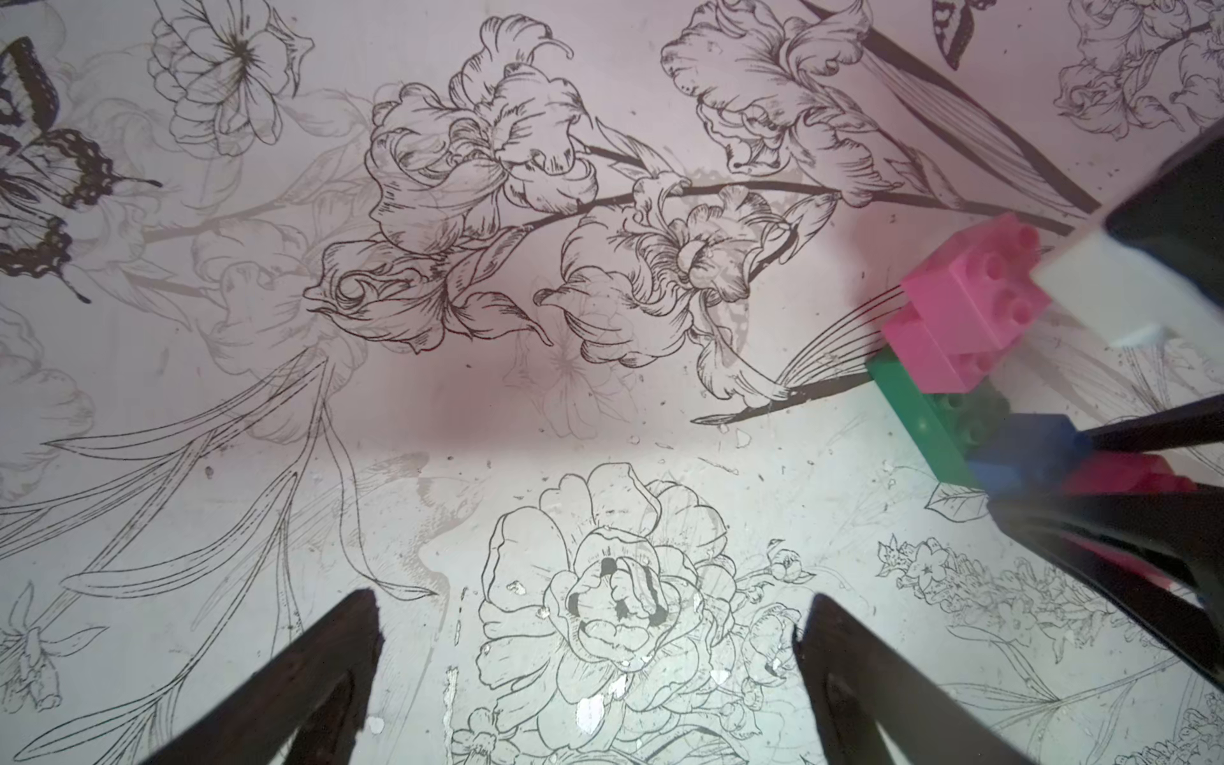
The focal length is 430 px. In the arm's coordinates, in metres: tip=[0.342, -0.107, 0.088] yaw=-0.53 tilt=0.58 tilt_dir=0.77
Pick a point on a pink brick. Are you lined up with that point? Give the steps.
Pink brick: at (941, 373)
Where the gripper would land: (559, 528)
Offset right in the image ≈ 0.139 m
Offset up in the image ≈ 0.055 m
Image right, in the arm's axes = (cos(yaw), sin(yaw)) = (cos(-0.53), sin(-0.53)) = (0.863, -0.506)
Image up, in the arm's axes = (-sin(yaw), cos(yaw)) = (0.506, 0.863)
Move = offset right · image right + offset up · image up = 0.139 · (0.863, -0.506) + 0.055 · (0.506, 0.863) = (0.148, -0.023) m
Goal = tip + move = (0.342, -0.107) + (0.148, -0.023) = (0.490, -0.130) m
Distance to move = √(0.148² + (-0.023)²) = 0.150 m
Lined up (within 0.02 m)? 0.150 ≥ 0.02, so no
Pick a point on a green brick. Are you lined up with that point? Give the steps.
Green brick: at (950, 423)
Where the gripper would land: (559, 528)
Offset right in the image ≈ 0.157 m
Offset up in the image ≈ 0.037 m
Image right, in the arm's axes = (cos(yaw), sin(yaw)) = (cos(-0.53), sin(-0.53)) = (0.863, -0.506)
Image up, in the arm's axes = (-sin(yaw), cos(yaw)) = (0.506, 0.863)
Move = offset right · image right + offset up · image up = 0.157 · (0.863, -0.506) + 0.037 · (0.506, 0.863) = (0.154, -0.048) m
Goal = tip + move = (0.342, -0.107) + (0.154, -0.048) = (0.496, -0.155) m
Distance to move = √(0.154² + (-0.048)²) = 0.161 m
Lined up (within 0.02 m)? 0.161 ≥ 0.02, so no
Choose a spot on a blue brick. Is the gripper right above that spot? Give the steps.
Blue brick: at (1034, 450)
Where the gripper would land: (559, 528)
Offset right in the image ≈ 0.175 m
Offset up in the image ≈ 0.027 m
Image right, in the arm's axes = (cos(yaw), sin(yaw)) = (cos(-0.53), sin(-0.53)) = (0.863, -0.506)
Image up, in the arm's axes = (-sin(yaw), cos(yaw)) = (0.506, 0.863)
Move = offset right · image right + offset up · image up = 0.175 · (0.863, -0.506) + 0.027 · (0.506, 0.863) = (0.165, -0.065) m
Goal = tip + move = (0.342, -0.107) + (0.165, -0.065) = (0.507, -0.172) m
Distance to move = √(0.165² + (-0.065)²) = 0.177 m
Lined up (within 0.02 m)? 0.177 ≥ 0.02, so no
